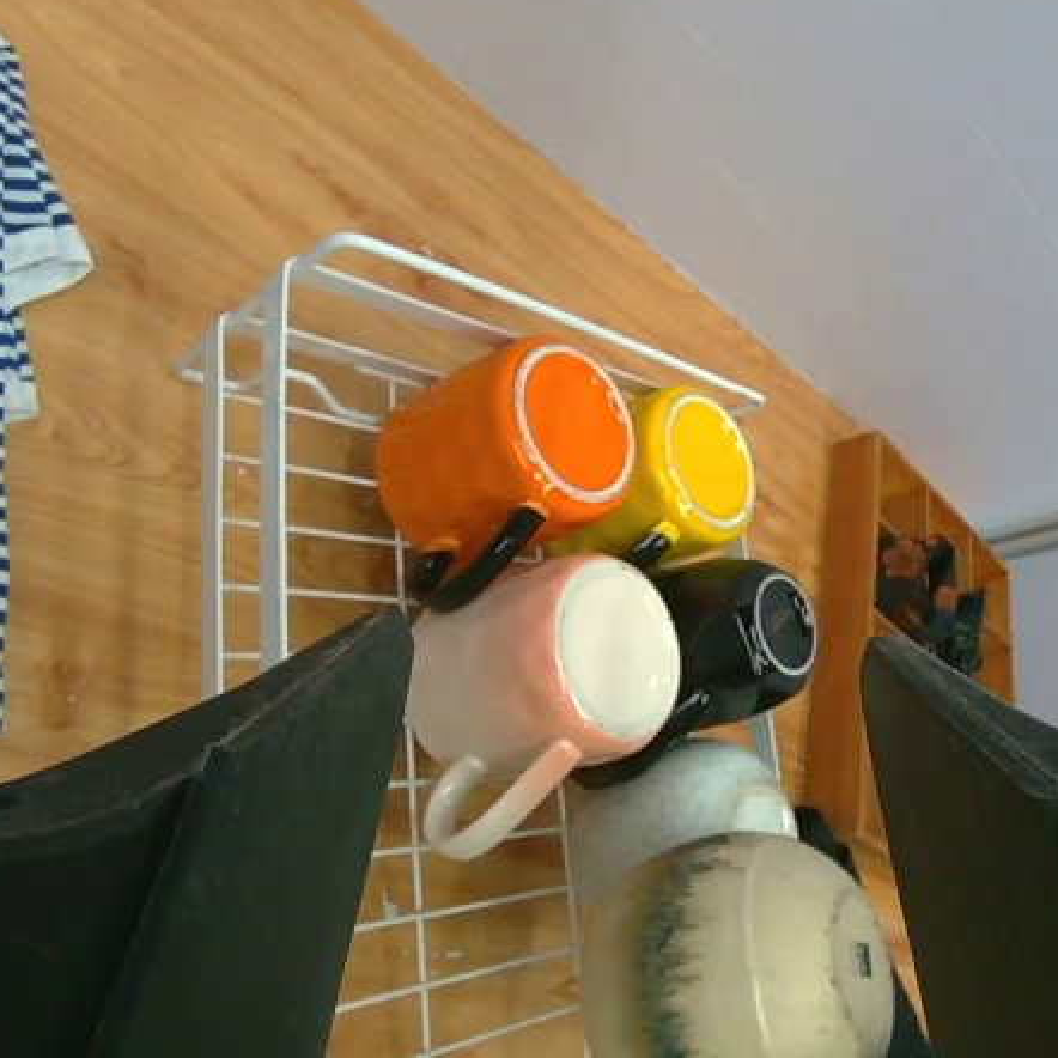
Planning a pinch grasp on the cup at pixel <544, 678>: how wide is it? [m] The cup at pixel <544, 678>: about 0.079 metres.
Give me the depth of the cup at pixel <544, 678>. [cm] About 34.5 centimetres.
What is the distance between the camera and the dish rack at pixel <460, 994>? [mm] That's 430 millimetres.
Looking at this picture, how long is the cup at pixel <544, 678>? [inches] About 4.5 inches, I think.
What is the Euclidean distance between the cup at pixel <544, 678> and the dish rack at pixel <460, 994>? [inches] About 7.4 inches apart.
